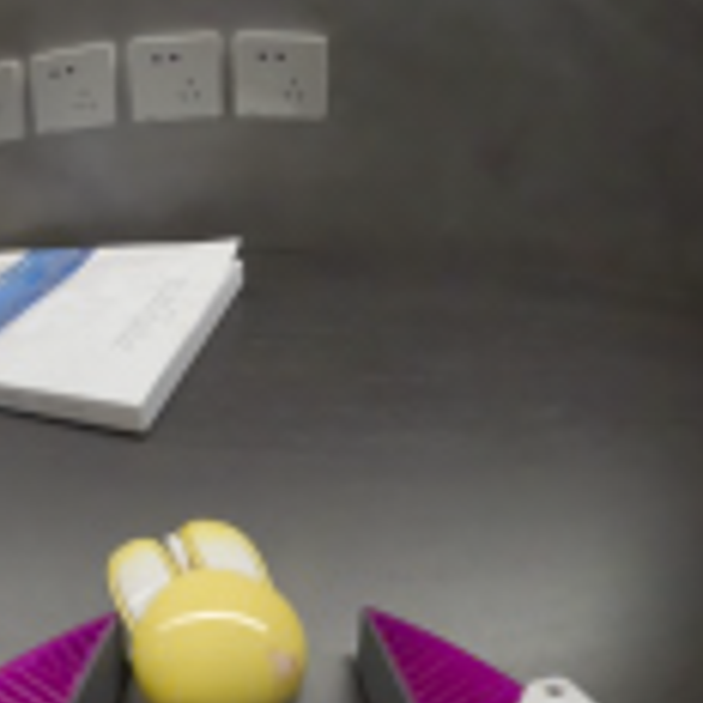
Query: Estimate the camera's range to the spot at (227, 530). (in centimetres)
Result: 19.2cm
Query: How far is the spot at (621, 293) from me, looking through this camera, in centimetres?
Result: 59.8cm
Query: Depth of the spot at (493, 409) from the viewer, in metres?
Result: 0.344m
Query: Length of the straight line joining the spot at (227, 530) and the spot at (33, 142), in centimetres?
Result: 47.3cm
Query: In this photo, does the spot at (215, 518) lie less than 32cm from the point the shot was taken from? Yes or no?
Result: Yes
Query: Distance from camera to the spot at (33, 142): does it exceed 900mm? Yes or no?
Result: No
